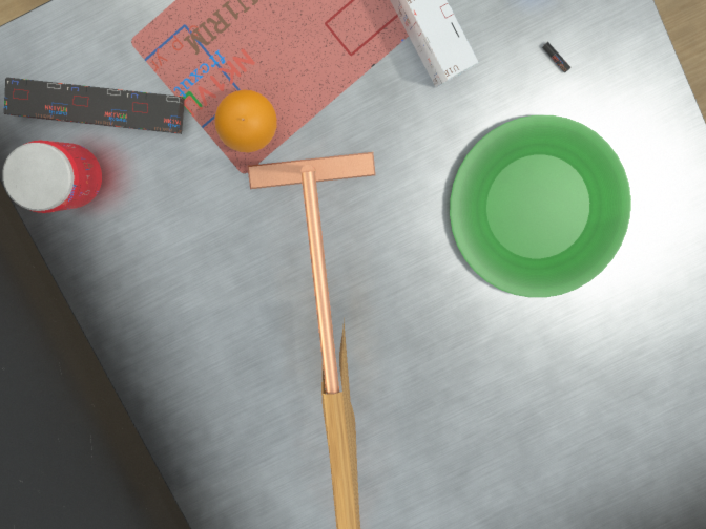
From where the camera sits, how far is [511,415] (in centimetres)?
105.8

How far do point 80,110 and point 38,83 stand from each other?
0.06 m

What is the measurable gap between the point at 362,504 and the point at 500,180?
469 millimetres

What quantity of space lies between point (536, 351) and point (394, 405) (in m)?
0.20

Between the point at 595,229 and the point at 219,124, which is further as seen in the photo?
the point at 595,229

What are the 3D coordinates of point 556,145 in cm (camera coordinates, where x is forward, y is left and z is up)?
(100.9, -25.9, 15.2)

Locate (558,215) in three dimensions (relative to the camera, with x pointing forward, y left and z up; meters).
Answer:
(1.025, -0.265, 0.063)

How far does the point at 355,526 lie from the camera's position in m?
0.61

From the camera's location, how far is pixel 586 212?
1.03 m

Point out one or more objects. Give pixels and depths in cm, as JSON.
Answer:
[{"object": "battery", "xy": [556, 57], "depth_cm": 99.4}, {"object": "jar", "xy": [52, 176], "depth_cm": 87.2}, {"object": "plate", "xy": [540, 206], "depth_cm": 102.2}, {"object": "box", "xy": [94, 105], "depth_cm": 94.9}]

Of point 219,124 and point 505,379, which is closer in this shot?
point 219,124

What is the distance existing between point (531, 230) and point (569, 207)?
5.8cm

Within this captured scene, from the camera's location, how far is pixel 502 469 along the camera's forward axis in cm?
106.7

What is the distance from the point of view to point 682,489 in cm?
108.2

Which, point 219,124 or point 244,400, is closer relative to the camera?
point 219,124

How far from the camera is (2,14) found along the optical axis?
1.74m

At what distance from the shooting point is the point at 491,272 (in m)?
1.02

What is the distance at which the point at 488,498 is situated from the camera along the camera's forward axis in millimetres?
1071
